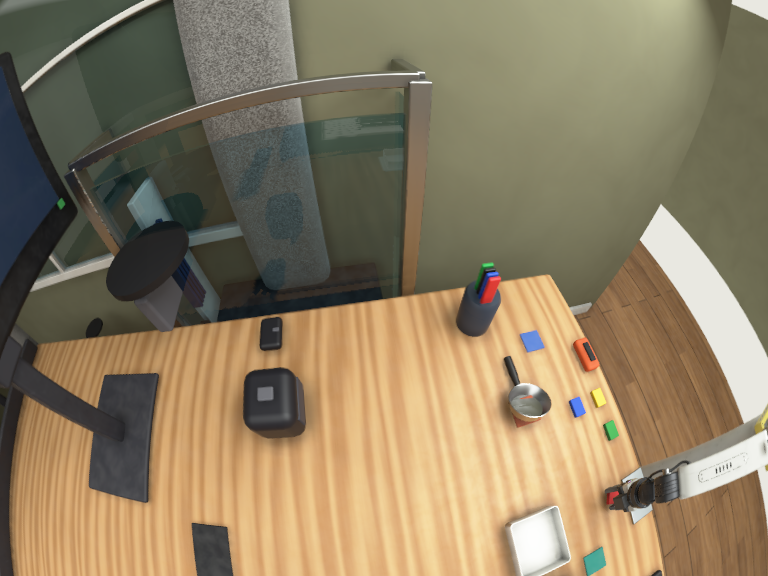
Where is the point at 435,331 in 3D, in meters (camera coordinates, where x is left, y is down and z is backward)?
(-0.137, 0.116, -0.794)

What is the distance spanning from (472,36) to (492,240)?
2.388ft

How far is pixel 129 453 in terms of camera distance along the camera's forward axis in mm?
519

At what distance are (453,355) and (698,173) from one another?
410.2 cm

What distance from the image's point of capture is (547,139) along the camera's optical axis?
76.4cm

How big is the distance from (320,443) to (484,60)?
99.0cm

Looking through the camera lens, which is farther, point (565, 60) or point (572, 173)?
point (572, 173)

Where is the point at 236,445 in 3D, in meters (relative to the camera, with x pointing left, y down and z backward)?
(0.350, 0.374, -0.592)

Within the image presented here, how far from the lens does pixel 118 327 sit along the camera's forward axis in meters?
1.071

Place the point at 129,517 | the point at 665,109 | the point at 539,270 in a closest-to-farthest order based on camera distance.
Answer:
the point at 129,517, the point at 665,109, the point at 539,270

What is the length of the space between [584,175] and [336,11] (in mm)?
959

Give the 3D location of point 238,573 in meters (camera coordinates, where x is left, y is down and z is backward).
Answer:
(0.316, 0.621, -0.392)

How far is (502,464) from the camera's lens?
56.5 cm

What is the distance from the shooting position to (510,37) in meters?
0.518

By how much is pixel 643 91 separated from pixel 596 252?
847 mm

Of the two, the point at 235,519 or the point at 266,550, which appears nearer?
the point at 266,550

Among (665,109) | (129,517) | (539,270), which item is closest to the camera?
(129,517)

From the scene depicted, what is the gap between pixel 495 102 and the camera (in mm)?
664

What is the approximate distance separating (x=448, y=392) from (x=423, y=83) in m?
0.660

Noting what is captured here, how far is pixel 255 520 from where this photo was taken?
1.582 feet

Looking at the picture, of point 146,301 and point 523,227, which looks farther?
point 523,227

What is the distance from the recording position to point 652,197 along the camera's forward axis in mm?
1009

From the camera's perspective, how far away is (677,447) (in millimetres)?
1054
